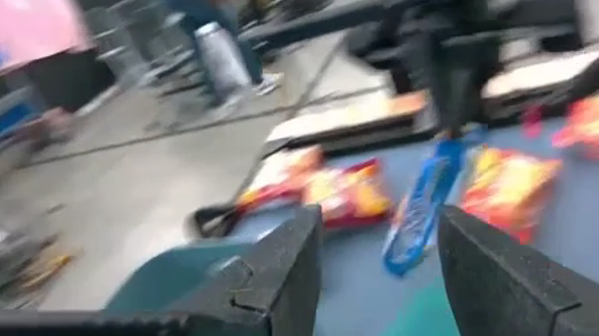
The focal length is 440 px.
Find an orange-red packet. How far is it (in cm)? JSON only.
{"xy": [512, 178], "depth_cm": 47.8}
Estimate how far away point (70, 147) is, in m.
4.473
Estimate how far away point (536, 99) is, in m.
0.629
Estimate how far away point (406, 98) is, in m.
0.802
